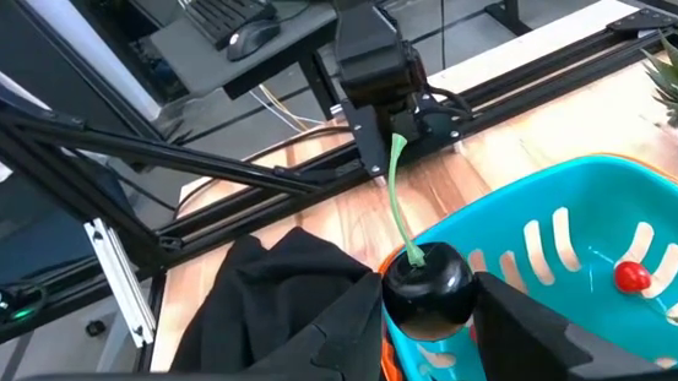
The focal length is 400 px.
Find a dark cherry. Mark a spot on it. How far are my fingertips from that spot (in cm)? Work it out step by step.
Where the fingertips would meet: pixel (434, 289), depth ≈ 10.9 cm
Dark cherry: pixel (429, 293), depth ≈ 9.4 cm
Ahead = object depth − fingertip depth = 9.4 − 10.9 = -1.5 cm
Right of the fingertips ≈ -0.3 cm
Down from the fingertips ≈ -0.2 cm
Straight-line distance = √(ahead² + right² + down²) = √((-1.5)² + (-0.3)² + (-0.2)²) = 1.5 cm
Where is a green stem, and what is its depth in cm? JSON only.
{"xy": [416, 256], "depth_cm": 10.0}
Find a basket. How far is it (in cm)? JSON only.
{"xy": [596, 213], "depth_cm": 32.5}
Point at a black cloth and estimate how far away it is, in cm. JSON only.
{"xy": [277, 286], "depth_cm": 39.3}
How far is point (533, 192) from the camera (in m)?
0.305
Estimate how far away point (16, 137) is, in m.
0.363
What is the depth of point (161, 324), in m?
0.459
